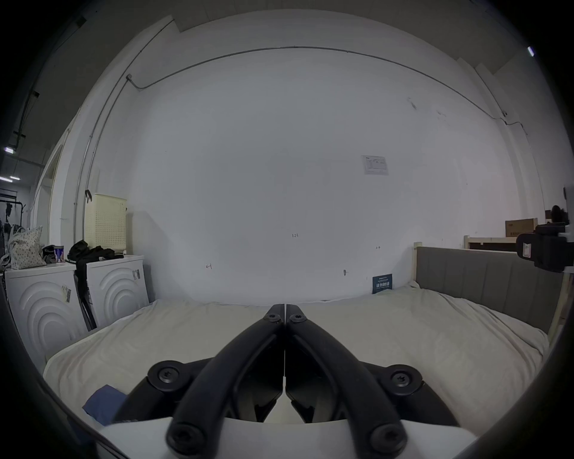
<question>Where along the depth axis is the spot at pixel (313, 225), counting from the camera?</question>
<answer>115.0 centimetres</answer>
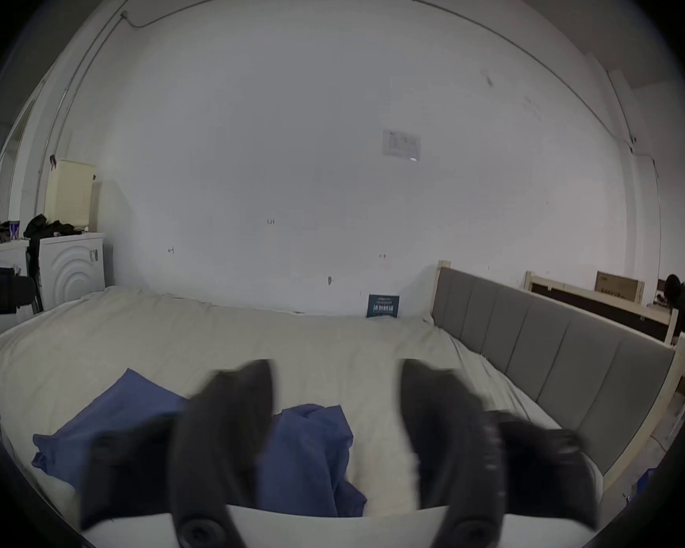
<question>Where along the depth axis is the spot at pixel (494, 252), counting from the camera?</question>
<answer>123.9 centimetres</answer>
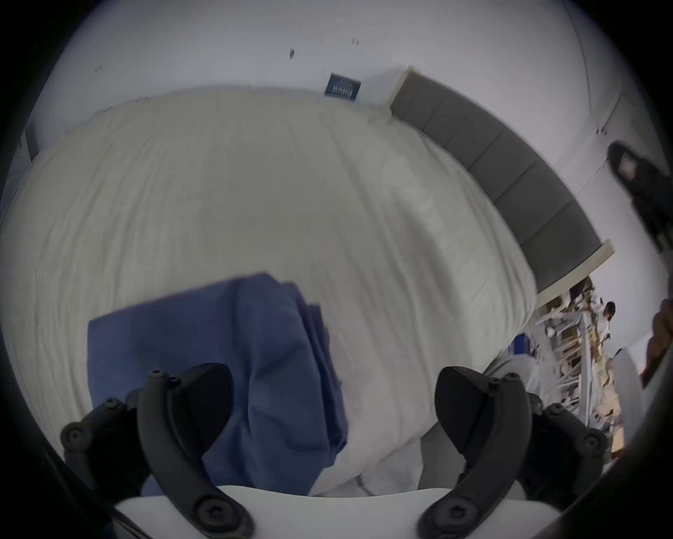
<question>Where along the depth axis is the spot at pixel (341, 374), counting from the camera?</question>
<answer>18.1 centimetres</answer>
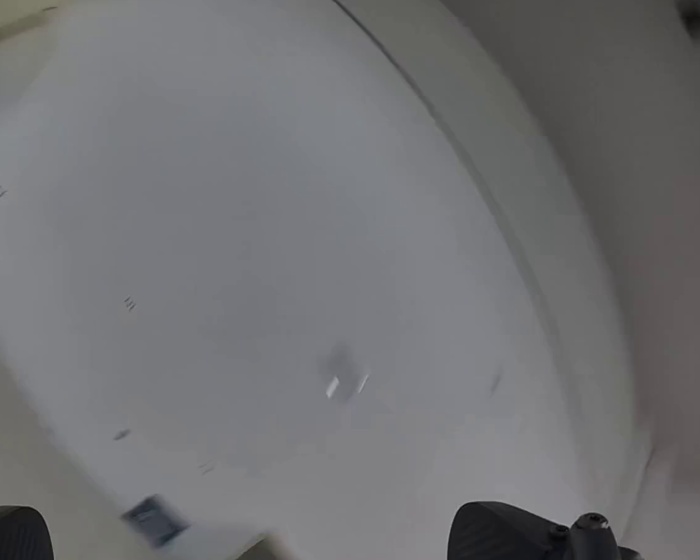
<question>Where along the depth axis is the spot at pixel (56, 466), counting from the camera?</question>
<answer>56.7 centimetres</answer>
